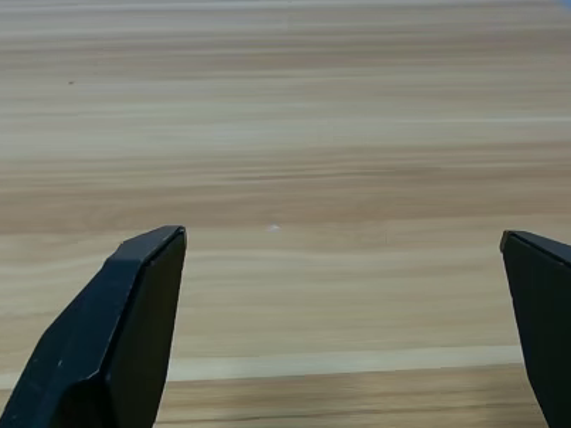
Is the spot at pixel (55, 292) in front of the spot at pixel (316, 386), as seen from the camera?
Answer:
No
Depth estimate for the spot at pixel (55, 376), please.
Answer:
~3.1 in
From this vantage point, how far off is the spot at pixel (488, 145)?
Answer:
~11.2 in
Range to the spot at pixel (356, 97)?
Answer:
~13.2 in
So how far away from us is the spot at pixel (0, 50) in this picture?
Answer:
~17.0 in
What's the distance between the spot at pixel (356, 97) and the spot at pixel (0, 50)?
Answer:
~11.2 in
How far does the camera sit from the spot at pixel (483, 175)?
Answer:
~10.4 in
